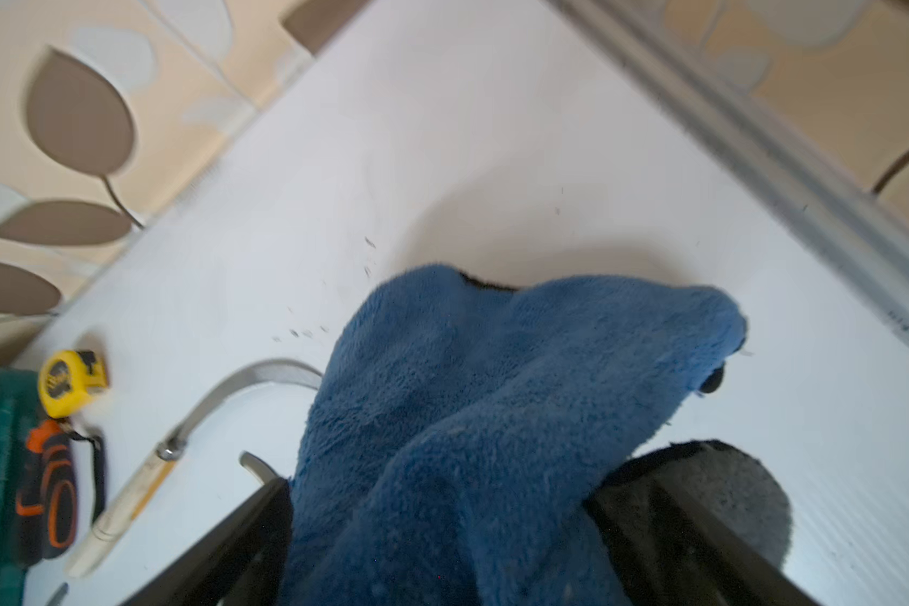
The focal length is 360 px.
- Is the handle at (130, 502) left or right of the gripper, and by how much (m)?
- left by 0.302 m
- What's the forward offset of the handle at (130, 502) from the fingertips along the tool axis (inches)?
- around 5.7 in
